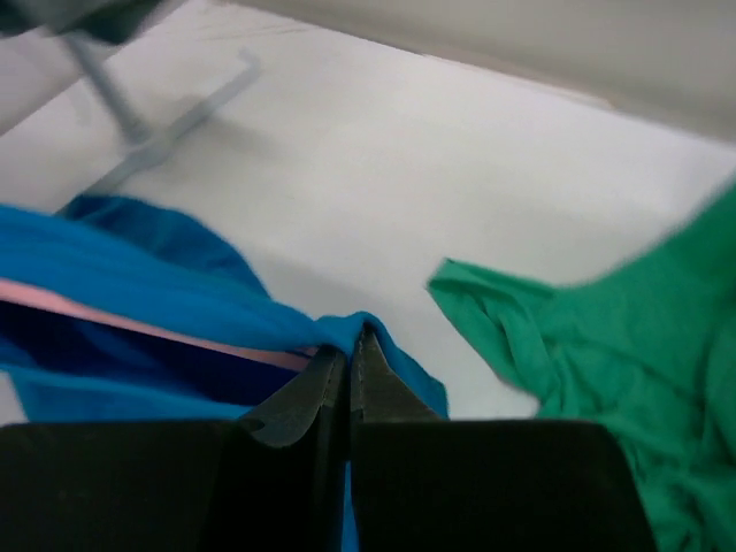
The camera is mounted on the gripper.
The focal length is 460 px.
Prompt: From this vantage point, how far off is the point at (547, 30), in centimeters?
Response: 51 centimeters.

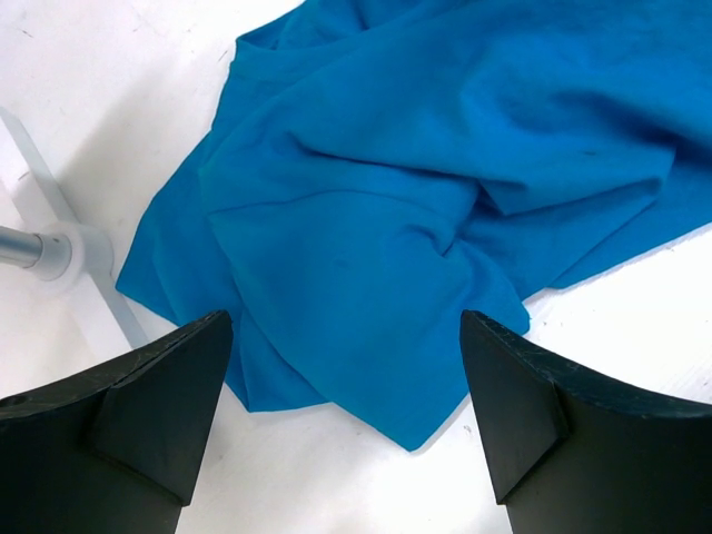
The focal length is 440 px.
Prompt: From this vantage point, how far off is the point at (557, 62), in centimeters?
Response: 22 centimeters.

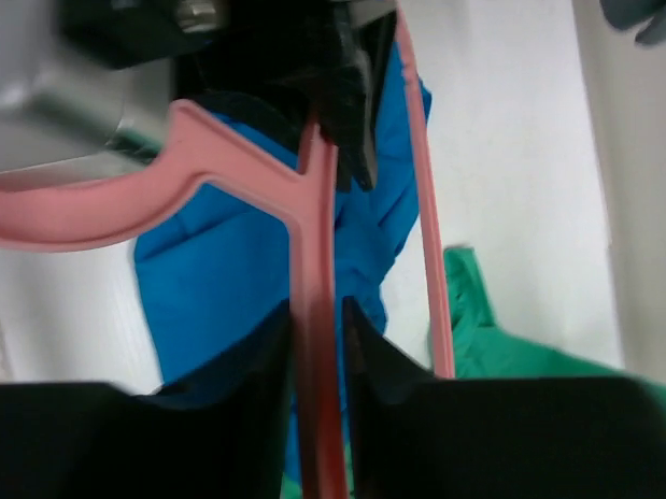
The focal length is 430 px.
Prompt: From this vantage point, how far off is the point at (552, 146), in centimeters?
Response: 55 centimeters.

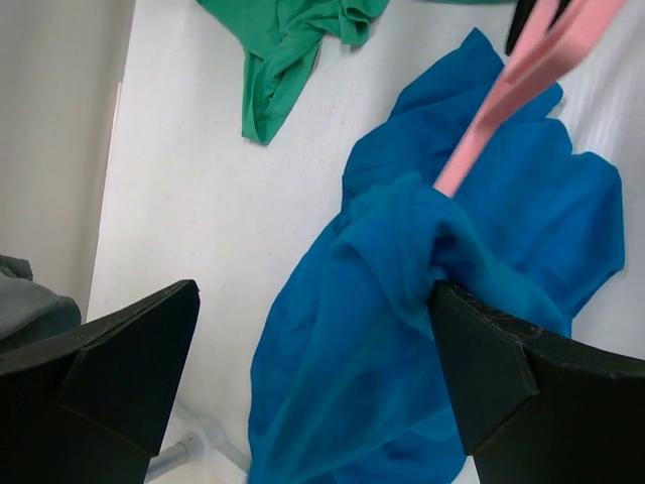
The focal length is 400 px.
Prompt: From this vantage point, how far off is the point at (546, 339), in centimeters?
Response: 9 centimeters.

